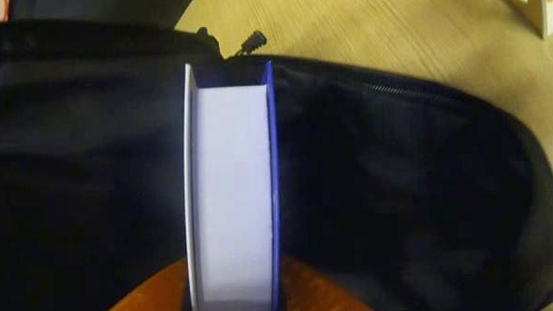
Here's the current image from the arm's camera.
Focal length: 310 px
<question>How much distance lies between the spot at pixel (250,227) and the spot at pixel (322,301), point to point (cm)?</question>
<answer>4.4 cm</answer>
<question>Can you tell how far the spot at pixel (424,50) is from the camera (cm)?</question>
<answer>22.0 cm</answer>
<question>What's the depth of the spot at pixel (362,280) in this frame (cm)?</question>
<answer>21.1 cm</answer>
